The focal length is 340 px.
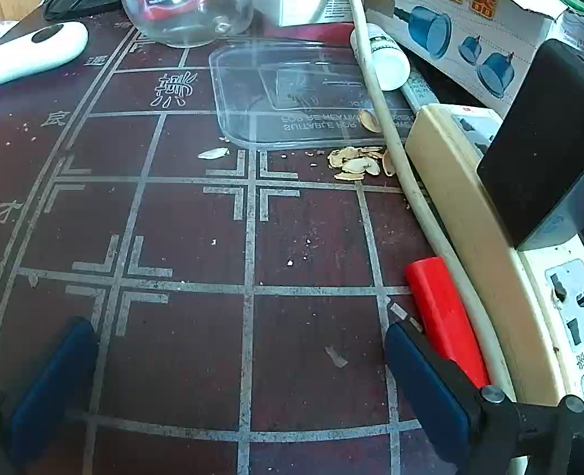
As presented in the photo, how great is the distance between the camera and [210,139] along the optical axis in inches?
7.02

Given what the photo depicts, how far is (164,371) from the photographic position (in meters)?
0.11

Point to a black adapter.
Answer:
(565, 143)

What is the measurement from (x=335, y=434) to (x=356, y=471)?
0.67 inches

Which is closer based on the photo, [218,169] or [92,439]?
[92,439]

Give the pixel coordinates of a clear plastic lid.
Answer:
(299, 99)

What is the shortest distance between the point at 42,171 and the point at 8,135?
0.205 feet

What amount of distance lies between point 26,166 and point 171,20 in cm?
14.7

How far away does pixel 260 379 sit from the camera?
0.373 feet

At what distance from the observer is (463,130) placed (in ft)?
0.49

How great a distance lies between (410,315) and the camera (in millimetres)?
134

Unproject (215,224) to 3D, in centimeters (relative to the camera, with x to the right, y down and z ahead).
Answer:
(-3.4, -0.6, 14.8)

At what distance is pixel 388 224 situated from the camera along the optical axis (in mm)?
159

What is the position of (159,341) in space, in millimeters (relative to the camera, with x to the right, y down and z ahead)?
(-48, 39, 115)

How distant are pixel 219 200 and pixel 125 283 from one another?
5.7 cm

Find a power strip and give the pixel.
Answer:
(549, 288)

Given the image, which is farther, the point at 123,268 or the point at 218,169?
the point at 218,169

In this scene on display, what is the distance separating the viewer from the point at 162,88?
20.4cm

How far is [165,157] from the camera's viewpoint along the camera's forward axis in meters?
0.17

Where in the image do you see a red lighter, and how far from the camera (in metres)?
(443, 321), 0.121 metres

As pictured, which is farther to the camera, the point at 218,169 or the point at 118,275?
the point at 218,169
